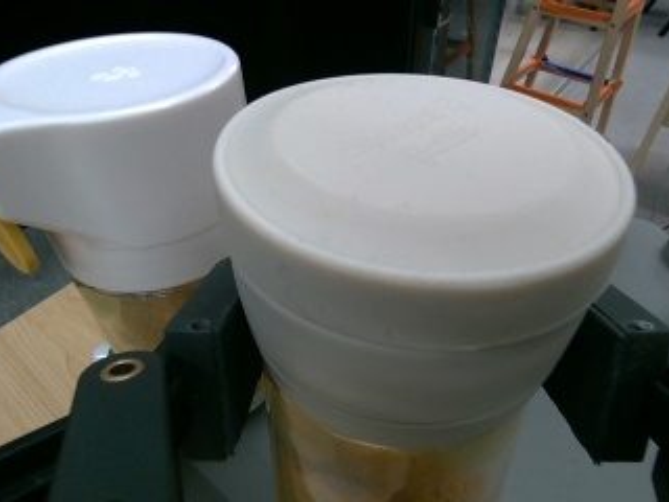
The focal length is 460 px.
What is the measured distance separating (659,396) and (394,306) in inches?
1.95

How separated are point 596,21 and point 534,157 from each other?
1.782 metres

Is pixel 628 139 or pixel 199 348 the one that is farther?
pixel 628 139

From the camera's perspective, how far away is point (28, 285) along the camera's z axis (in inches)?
46.76

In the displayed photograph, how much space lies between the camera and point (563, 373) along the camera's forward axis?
8.3 centimetres

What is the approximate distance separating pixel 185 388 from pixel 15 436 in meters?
0.332

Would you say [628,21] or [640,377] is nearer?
[640,377]

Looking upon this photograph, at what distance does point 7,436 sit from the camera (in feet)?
1.050

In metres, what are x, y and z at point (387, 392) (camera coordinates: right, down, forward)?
(0.007, 0.019, 0.062)

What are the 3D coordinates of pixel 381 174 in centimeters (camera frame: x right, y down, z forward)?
(0.7, -1.1, 6.4)

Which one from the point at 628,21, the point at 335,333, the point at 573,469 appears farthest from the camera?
the point at 628,21

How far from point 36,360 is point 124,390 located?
0.368 meters

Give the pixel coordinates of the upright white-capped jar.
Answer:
[406,239]

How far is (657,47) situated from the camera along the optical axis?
284.6cm

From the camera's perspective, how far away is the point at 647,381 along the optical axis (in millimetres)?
70

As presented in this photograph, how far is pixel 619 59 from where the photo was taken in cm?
173.9

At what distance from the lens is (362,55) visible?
1.307 metres

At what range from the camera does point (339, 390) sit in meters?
0.065
